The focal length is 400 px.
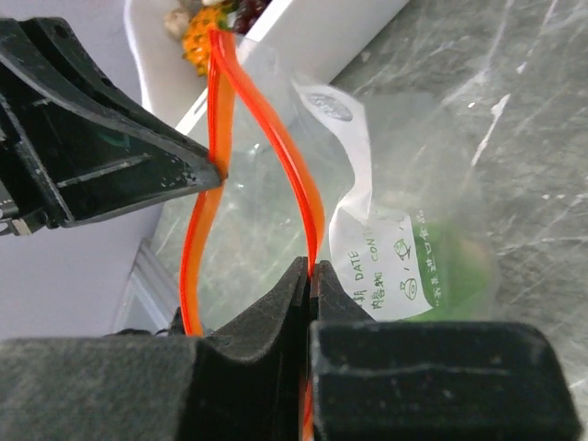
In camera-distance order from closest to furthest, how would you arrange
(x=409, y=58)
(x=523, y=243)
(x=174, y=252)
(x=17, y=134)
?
(x=17, y=134) < (x=523, y=243) < (x=409, y=58) < (x=174, y=252)

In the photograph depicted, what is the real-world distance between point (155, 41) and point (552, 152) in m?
0.53

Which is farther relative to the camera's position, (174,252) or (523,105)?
(174,252)

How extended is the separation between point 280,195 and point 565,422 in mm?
509

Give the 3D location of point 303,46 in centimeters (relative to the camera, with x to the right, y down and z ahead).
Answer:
(1.0, -17.5, 39.9)

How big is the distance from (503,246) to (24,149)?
0.34 m

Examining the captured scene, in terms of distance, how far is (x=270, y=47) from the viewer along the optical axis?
0.37 meters

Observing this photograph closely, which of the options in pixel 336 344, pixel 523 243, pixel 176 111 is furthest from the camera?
pixel 176 111

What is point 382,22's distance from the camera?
0.42 metres

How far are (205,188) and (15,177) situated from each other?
3.53 inches

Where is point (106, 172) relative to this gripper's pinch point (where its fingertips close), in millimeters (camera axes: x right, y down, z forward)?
(-104, -43, 65)

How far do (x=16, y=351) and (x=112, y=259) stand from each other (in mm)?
811

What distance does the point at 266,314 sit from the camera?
0.09m

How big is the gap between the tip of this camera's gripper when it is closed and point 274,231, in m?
0.39

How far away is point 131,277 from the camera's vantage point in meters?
0.81

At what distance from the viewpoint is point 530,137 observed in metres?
0.32

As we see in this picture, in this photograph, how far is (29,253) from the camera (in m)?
0.68

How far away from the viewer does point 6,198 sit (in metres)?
0.20

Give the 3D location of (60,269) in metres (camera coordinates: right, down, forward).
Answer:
(-0.405, 0.085, 0.725)

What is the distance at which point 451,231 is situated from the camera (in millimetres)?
360

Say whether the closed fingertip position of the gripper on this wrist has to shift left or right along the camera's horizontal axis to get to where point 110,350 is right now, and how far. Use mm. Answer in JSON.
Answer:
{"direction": "left", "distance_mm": 23}

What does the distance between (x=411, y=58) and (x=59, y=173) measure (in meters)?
0.35

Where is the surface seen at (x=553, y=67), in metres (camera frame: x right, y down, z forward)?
(0.217, -0.128, 0.313)

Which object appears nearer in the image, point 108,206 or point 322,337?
point 322,337

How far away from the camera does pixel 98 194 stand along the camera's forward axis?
22.2 cm

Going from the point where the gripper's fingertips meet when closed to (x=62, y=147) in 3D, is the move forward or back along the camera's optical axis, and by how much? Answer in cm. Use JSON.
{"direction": "forward", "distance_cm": 6.0}

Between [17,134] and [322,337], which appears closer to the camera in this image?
[322,337]
